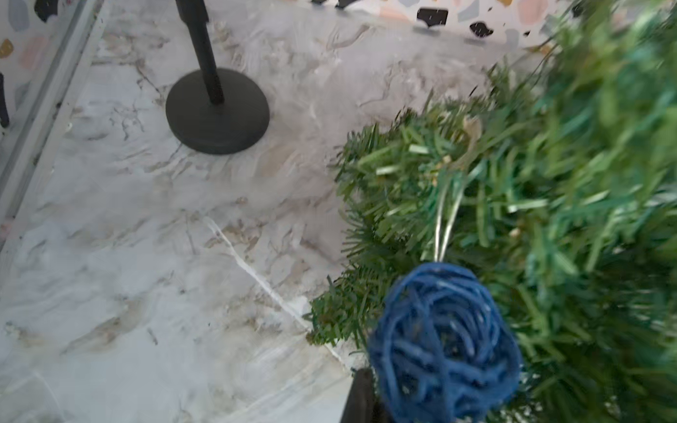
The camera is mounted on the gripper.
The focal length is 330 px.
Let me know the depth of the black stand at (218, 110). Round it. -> ~40 centimetres
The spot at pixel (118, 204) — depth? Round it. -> ~37 centimetres
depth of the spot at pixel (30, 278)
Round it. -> ~33 centimetres
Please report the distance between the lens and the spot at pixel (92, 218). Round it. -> ~36 centimetres
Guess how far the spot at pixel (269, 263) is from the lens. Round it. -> ~36 centimetres
